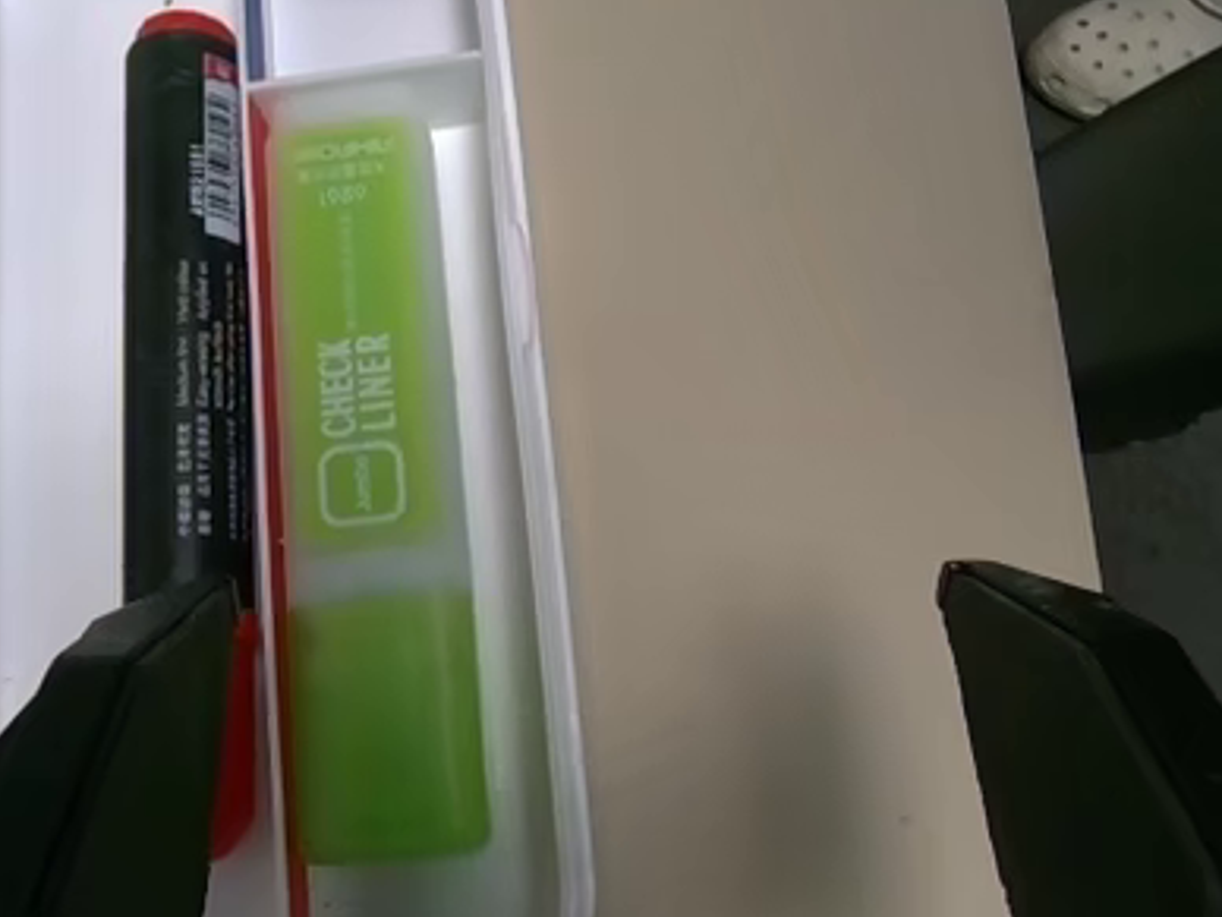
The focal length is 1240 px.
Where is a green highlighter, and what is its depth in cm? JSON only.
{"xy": [388, 786], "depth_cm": 15.8}
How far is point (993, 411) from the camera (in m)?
0.177
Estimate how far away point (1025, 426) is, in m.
0.176
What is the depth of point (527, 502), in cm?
17.6
